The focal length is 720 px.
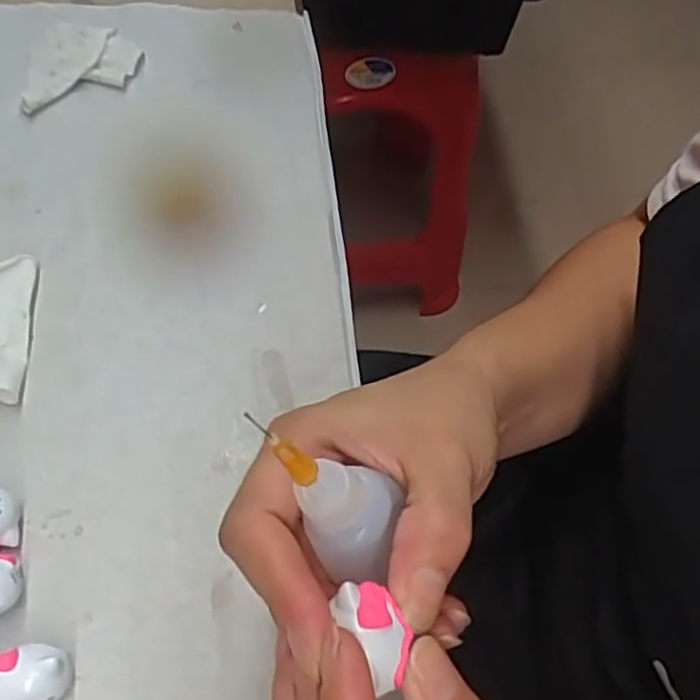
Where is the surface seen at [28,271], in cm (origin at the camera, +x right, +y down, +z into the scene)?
(-14.5, -3.5, 32.6)

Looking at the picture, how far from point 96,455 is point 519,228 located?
125.8 cm

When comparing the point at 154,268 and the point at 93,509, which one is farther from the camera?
the point at 154,268

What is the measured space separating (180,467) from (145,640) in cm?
6.8

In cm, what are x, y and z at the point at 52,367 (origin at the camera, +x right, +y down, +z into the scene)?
(-12.9, 0.8, 31.2)

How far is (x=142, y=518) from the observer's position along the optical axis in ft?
0.920

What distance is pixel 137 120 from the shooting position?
39.5 cm

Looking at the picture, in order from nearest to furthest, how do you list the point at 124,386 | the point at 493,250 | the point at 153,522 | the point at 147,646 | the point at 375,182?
the point at 147,646, the point at 153,522, the point at 124,386, the point at 375,182, the point at 493,250

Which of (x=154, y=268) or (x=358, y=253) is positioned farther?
(x=358, y=253)

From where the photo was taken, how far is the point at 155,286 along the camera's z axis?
13.19 inches

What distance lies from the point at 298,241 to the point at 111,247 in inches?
3.52

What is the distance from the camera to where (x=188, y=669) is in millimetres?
251

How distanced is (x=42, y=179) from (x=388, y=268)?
76.4 centimetres

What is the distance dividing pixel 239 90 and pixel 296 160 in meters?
0.067

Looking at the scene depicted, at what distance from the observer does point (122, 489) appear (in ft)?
0.939

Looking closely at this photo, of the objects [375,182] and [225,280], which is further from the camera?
[375,182]

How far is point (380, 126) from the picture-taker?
44.97 inches

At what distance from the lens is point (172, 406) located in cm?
30.6

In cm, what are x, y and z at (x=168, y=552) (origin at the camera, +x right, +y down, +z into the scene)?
(-7.0, 7.8, 27.4)

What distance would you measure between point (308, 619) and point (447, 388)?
0.297ft

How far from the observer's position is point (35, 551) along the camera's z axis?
0.270 metres

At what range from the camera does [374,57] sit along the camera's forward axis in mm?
811

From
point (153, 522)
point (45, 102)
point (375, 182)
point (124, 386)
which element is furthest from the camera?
point (375, 182)
